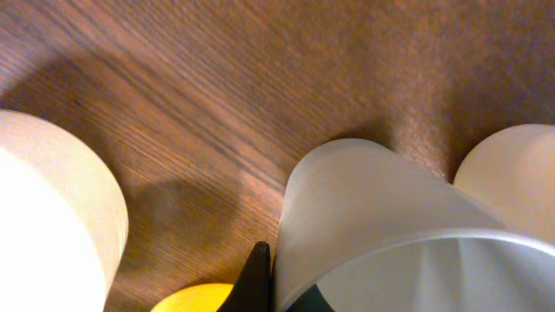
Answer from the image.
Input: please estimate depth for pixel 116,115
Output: 131 mm
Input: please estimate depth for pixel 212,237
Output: 154 mm
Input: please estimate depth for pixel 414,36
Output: 121 mm
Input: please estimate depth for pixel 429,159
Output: 140 mm
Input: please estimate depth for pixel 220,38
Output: 120 mm
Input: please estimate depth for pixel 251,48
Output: 122 mm
